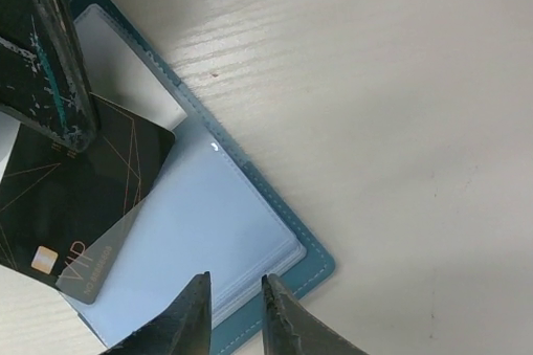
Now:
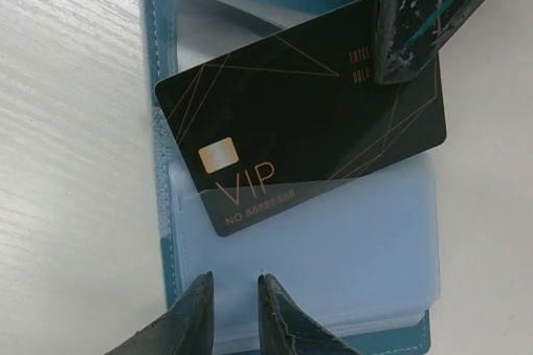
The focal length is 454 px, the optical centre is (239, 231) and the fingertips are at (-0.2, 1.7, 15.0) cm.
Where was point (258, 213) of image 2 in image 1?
[99, 274]
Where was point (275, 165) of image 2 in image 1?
[81, 240]
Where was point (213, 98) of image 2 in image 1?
[8, 234]
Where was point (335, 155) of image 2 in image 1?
[113, 202]
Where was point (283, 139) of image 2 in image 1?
[70, 222]
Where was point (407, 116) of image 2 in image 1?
[130, 142]
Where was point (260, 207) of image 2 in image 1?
[97, 270]
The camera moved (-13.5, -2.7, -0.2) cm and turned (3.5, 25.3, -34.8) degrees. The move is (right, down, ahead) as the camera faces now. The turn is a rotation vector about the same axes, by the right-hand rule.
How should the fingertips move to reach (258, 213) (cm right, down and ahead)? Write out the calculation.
Match in image 1: (99, 274)
Lens distortion: small
With the camera's turn undone = (99, 274) rotated by (-3.5, -25.3, 34.8) degrees = (-171, 132)
Shift in x = -171 - 258 = -429 px
Pixels from centre = -171 - 239 = -410 px
Depth = (focal length · move right - pixels from centre · move ahead) / shift = (454 · (-13.5) - (-410) · (-0.2)) / (-429) = (-6129 - 82) / (-429) = -6211 / (-429) = 14.5 cm
Right of the camera = (x - centre x) · depth / focal length = (258 - 239) · 14.5 / 454 = 0.6 cm
Down from the camera = (y - centre y) · depth / focal length = (213 - 231) · 14.5 / 454 = -0.6 cm
Offset = (right, down, depth) - fingertips = (0.6, -0.6, 14.5) - (-0.2, 1.7, 15.0) = (0.8, -2.3, -0.5) cm
Would closing now pinch that exact spot? maybe
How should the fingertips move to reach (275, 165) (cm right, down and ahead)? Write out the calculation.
Match in image 1: (81, 240)
Lens distortion: small
With the camera's turn undone = (81, 240) rotated by (-3.5, -25.3, 34.8) degrees = (-165, 82)
Shift in x = -165 - 275 = -440 px
Pixels from centre = -165 - 239 = -404 px
Depth = (focal length · move right - pixels from centre · move ahead) / shift = (454 · (-13.5) - (-404) · (-0.2)) / (-440) = (-6129 - 80.8) / (-440) = -6209.8 / (-440) = 14.1 cm
Right of the camera = (x - centre x) · depth / focal length = (275 - 239) · 14.1 / 454 = 1.1 cm
Down from the camera = (y - centre y) · depth / focal length = (165 - 231) · 14.1 / 454 = -2.0 cm
Offset = (right, down, depth) - fingertips = (1.1, -2.0, 14.1) - (-0.2, 1.7, 15.0) = (1.3, -3.7, -0.9) cm
Would closing now pinch that exact spot? no
